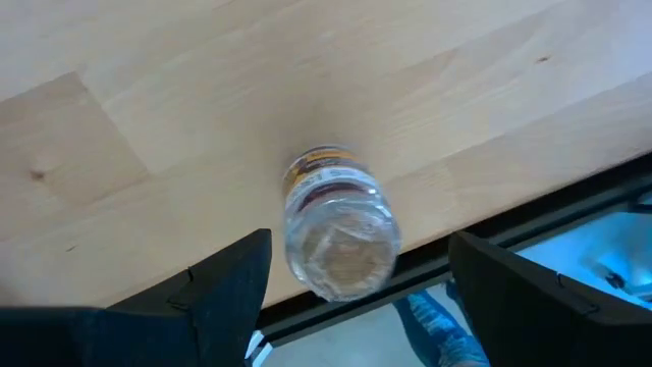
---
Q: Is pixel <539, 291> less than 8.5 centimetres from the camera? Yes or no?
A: yes
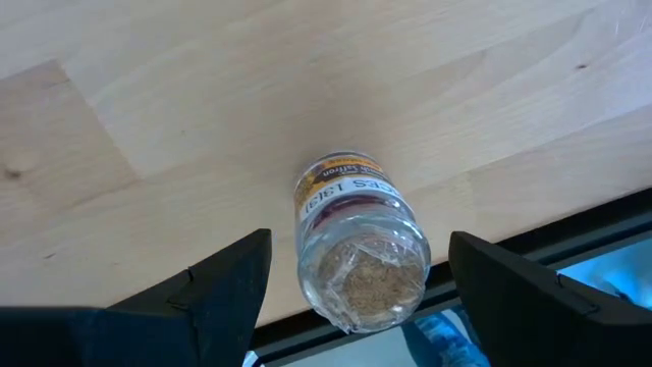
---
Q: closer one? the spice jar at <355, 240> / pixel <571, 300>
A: pixel <571, 300>
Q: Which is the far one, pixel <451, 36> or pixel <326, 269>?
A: pixel <451, 36>
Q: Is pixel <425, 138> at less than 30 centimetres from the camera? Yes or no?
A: yes
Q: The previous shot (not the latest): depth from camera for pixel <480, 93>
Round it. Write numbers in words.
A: fifteen centimetres
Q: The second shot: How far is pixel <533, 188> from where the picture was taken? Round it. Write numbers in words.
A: fifteen centimetres
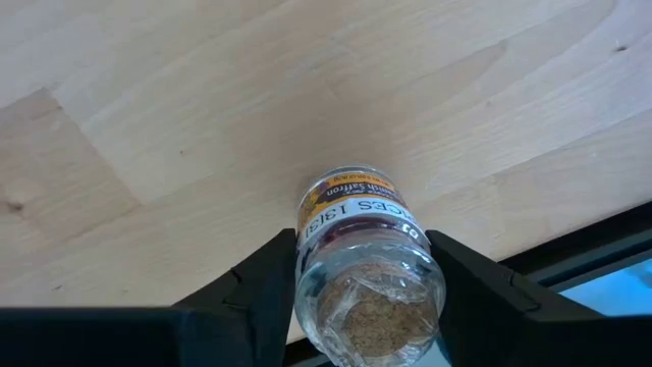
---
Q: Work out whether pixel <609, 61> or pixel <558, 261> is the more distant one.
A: pixel <558, 261>
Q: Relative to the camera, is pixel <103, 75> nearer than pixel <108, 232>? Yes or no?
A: yes
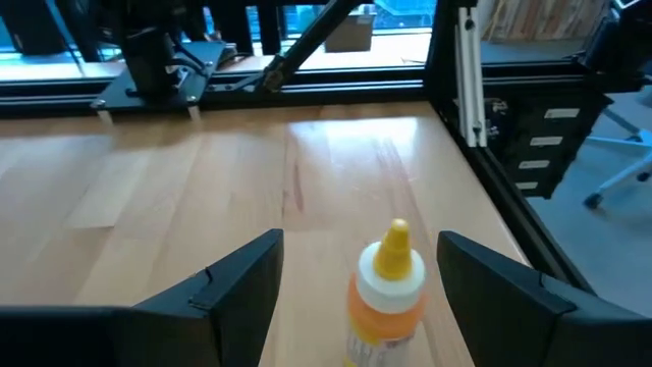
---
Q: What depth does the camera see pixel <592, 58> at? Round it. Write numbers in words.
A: forty-five centimetres
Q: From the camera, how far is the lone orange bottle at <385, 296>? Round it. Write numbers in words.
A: thirteen centimetres
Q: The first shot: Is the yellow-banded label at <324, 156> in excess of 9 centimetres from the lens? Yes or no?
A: yes
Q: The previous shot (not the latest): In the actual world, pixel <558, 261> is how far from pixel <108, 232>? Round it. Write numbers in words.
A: nineteen centimetres
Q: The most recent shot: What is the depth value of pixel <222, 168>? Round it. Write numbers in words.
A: thirty-three centimetres
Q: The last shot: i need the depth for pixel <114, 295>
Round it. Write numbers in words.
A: twenty-three centimetres
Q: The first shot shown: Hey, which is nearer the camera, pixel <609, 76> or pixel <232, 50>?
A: pixel <232, 50>
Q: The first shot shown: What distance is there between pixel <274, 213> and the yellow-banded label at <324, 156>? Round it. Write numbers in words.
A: four centimetres
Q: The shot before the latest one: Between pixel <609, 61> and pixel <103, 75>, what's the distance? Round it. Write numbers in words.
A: seventeen centimetres
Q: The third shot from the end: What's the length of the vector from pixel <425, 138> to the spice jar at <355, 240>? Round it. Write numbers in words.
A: seven centimetres
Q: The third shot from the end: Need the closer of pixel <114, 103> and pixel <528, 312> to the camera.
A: pixel <528, 312>
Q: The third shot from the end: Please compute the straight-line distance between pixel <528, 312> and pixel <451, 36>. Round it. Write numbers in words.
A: nine centimetres
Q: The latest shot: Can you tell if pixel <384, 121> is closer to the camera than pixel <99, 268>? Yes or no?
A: no
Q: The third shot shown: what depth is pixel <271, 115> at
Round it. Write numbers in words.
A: eleven centimetres
